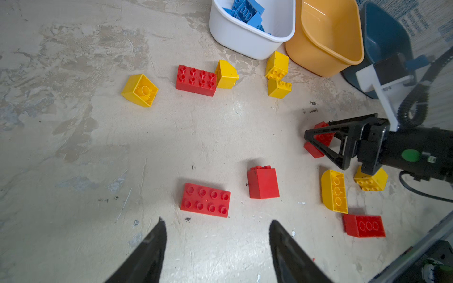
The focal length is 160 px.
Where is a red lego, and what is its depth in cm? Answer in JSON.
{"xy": [195, 81], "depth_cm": 25.6}
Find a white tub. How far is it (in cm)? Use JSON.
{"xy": [233, 33], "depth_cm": 27.9}
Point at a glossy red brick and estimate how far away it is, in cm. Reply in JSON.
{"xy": [263, 185], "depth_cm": 22.5}
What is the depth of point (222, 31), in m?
0.283
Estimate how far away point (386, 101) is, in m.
0.212
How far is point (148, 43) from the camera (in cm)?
27.3
